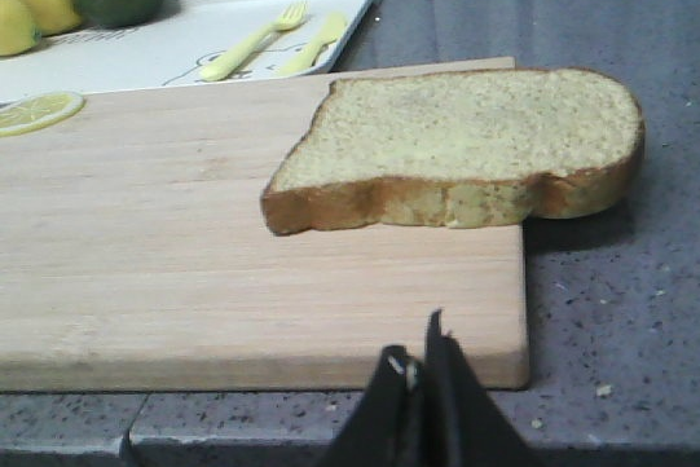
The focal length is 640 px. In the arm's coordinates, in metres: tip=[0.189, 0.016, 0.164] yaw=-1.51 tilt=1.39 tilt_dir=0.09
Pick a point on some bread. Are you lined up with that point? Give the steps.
Bread: pixel (466, 146)
Spot straight below the gripper: below the image
Offset right in the image ≈ 0.016 m
Offset up in the image ≈ 0.148 m
Image right, in the arm's axes = (cos(yaw), sin(yaw)) = (cos(-1.51), sin(-1.51)) = (0.061, -0.998)
Image up, in the arm's axes = (-sin(yaw), cos(yaw)) = (0.998, 0.061)
Move = offset right · image right + offset up · image up = 0.016 · (0.061, -0.998) + 0.148 · (0.998, 0.061) = (0.149, -0.007) m
Target = tip + move = (0.189, 0.016) + (0.149, -0.007) = (0.338, 0.009) m
Distance to move = √(0.149² + (-0.007)²) = 0.149 m
Lined up (within 0.02 m)? 0.149 ≥ 0.02, so no
